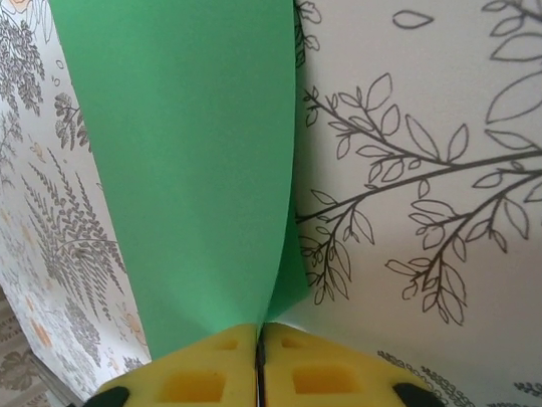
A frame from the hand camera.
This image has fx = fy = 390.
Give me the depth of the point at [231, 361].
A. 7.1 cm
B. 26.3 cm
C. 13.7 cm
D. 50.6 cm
A
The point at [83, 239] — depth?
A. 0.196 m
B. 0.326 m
A
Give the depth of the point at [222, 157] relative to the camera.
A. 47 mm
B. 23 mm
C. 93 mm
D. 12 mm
C
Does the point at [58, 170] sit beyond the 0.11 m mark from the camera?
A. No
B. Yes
B
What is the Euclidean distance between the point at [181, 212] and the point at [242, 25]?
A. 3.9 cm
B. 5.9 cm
B
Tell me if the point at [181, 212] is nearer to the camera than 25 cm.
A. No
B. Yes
B
